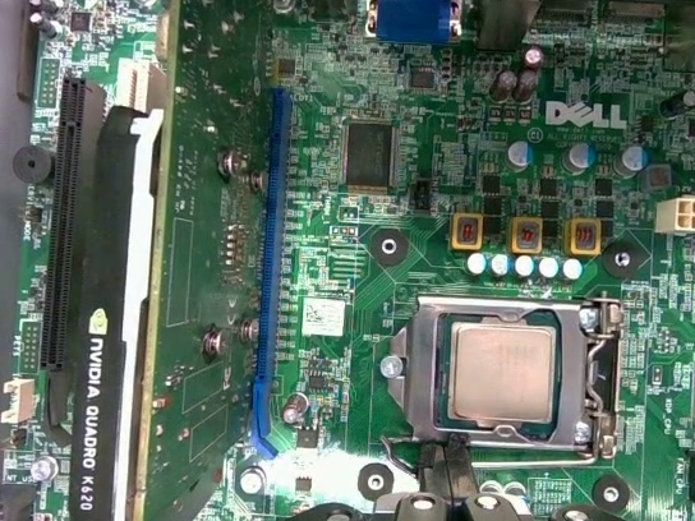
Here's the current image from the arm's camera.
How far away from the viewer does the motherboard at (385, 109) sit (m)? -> 0.164 meters
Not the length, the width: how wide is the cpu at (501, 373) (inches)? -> 1.2 inches
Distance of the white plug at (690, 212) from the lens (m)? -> 0.151 meters
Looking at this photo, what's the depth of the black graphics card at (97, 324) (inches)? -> 3.6 inches
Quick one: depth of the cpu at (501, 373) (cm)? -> 15.6 centimeters
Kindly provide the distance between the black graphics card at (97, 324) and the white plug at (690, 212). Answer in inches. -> 6.1 inches
